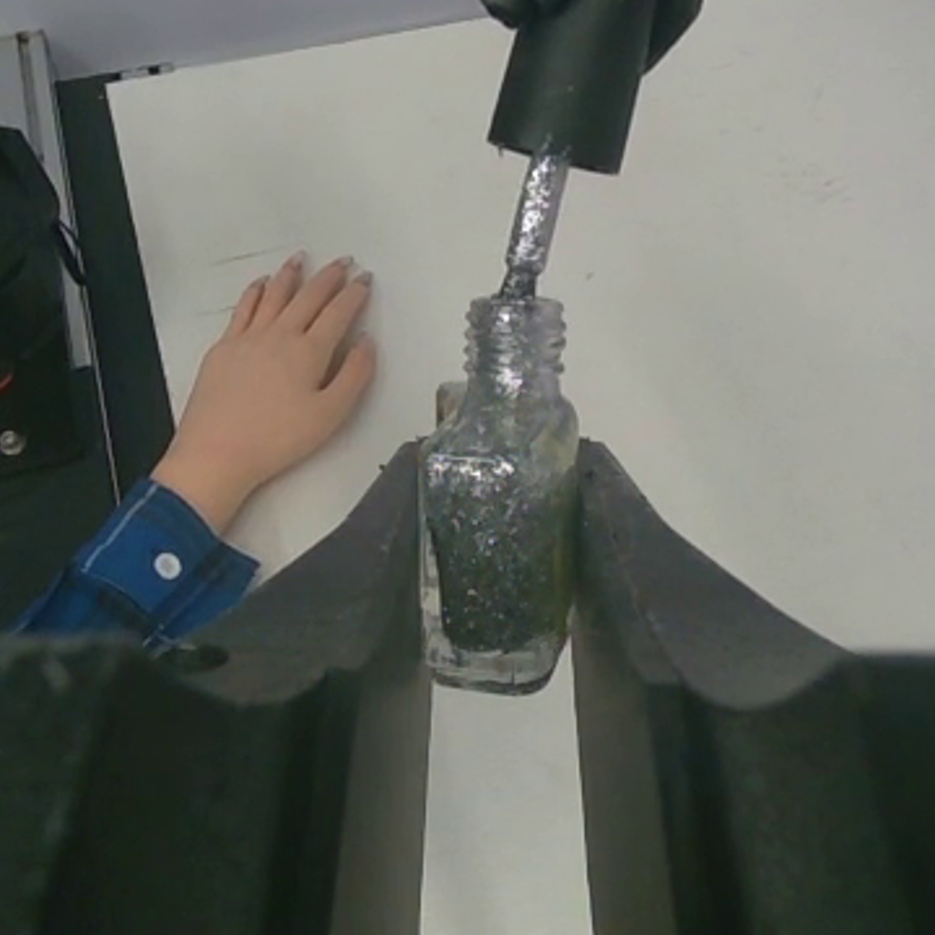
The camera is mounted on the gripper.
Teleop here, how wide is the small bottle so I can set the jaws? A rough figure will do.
About 0.02 meters, judging by the image.
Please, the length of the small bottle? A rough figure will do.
I'd put the small bottle at 0.05 meters.
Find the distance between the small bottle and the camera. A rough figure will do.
It's 0.11 meters away.
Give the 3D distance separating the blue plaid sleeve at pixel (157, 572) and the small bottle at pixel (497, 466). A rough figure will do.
Looks like 0.39 meters.
